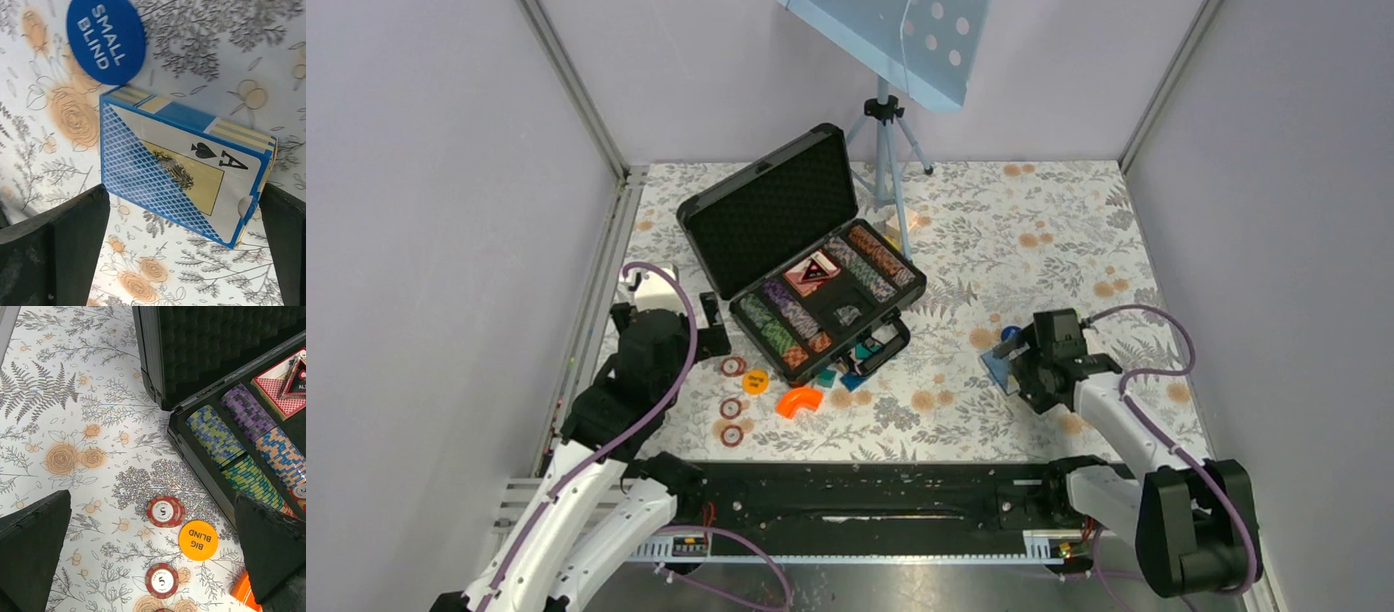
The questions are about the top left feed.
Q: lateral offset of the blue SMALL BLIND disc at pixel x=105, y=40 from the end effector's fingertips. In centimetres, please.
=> 4.1 centimetres to the left, more or less.
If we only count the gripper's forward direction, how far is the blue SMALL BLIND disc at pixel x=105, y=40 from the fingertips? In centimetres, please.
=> About 5.6 centimetres.
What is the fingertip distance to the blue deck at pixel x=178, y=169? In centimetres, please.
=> Looks like 1.9 centimetres.
